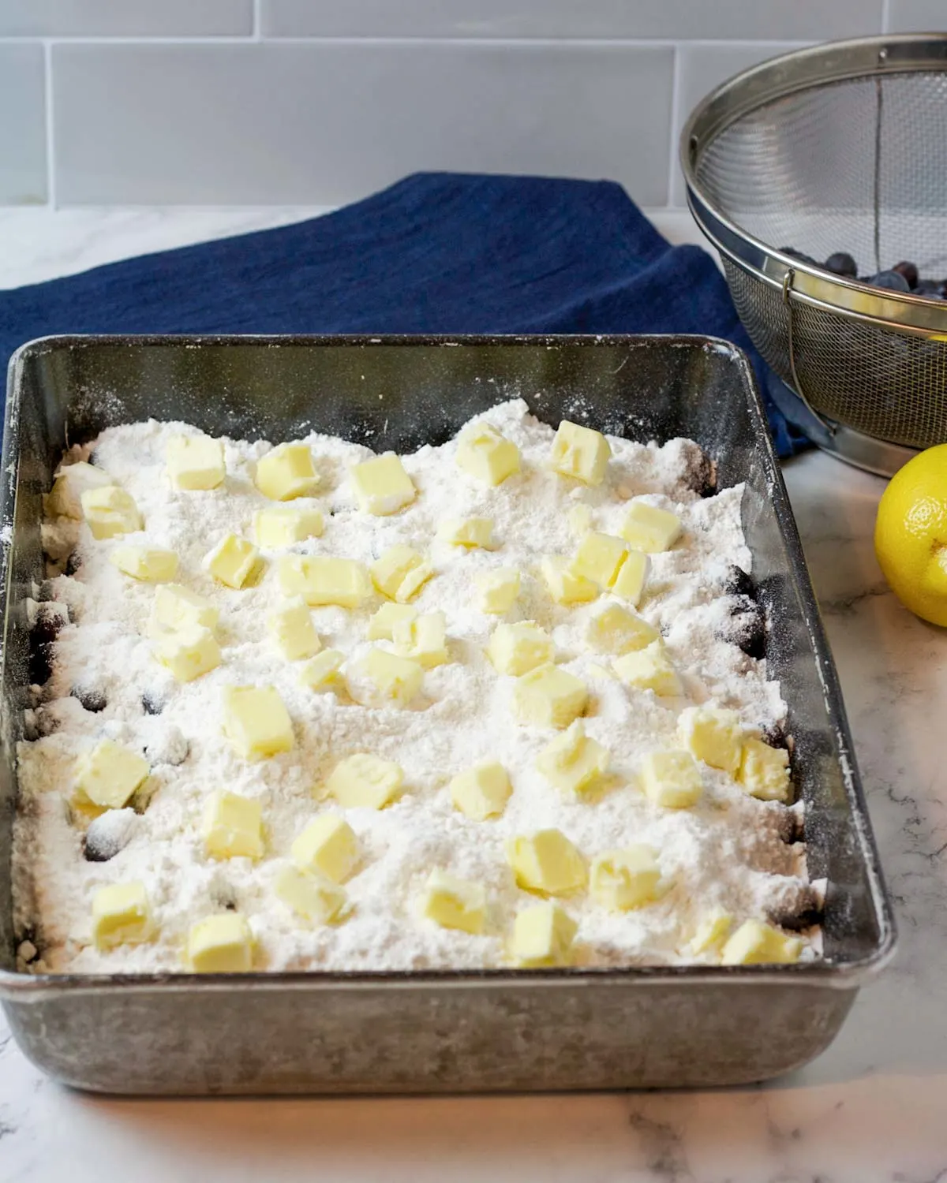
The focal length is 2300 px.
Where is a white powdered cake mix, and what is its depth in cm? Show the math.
Pixel: (417, 738)
Edges: (20, 750), (778, 703)
Span in the image = √((778 - 20)² + (750 - 703)²) = 759 px
True span ≈ 20.4 cm
Distance from the camera = focal length · true span / span in the image = 2300 · 20.4 / 759 = 61.8 cm
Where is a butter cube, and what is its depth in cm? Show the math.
Pixel: (324, 580)
Edges: (277, 572), (371, 588)
Span in the image = √((371 - 277)² + (588 - 572)²) = 95 px
True span ≈ 2.7 cm
Distance from the camera = focal length · true span / span in the image = 2300 · 2.7 / 95 = 65.4 cm
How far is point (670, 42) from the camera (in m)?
0.886
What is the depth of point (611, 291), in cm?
83.3
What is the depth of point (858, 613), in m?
0.721
